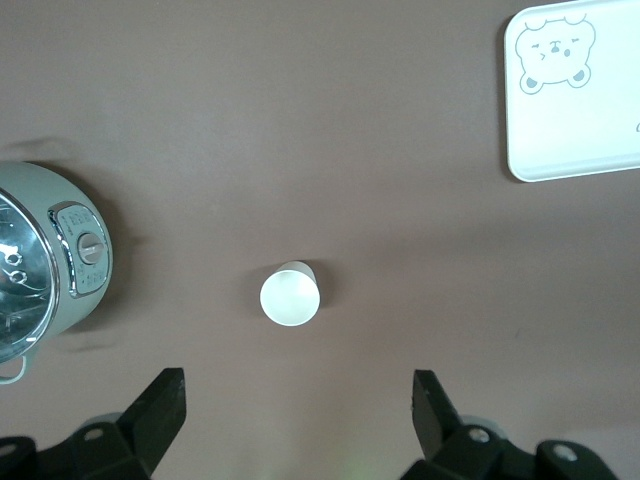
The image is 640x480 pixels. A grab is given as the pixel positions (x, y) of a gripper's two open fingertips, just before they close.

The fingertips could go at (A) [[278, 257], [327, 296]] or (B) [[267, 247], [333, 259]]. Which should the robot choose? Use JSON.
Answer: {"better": "A", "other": "slips"}

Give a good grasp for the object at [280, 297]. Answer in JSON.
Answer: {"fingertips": [[259, 282], [324, 299]]}

